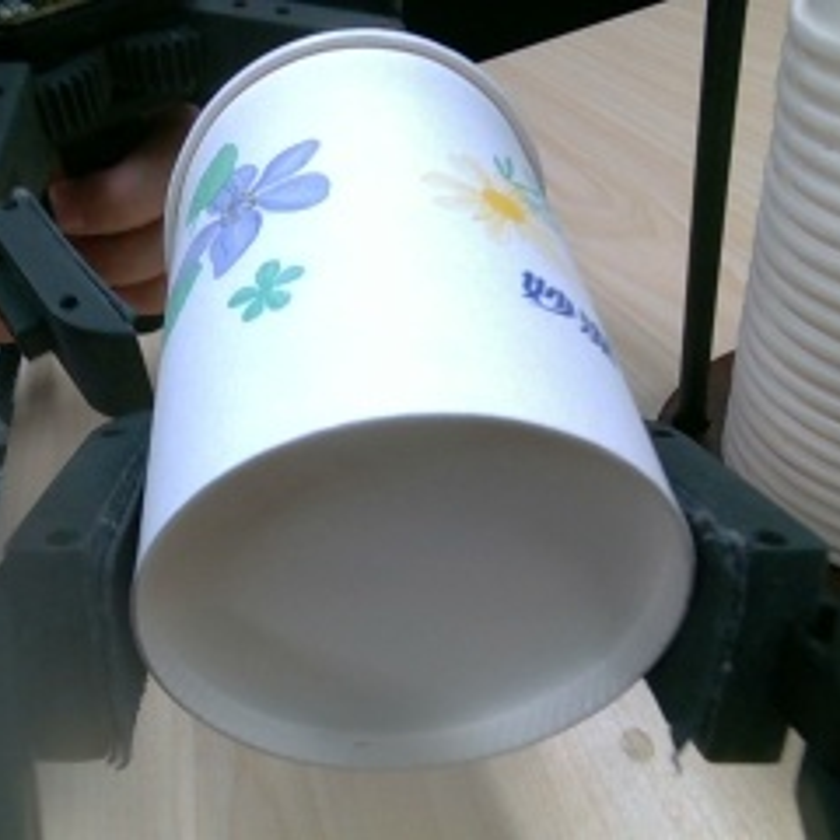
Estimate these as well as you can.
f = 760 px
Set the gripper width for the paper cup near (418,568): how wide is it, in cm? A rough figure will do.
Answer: 4 cm
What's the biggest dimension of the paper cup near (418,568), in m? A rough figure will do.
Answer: 0.08 m
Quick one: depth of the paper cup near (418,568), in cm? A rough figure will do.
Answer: 7 cm
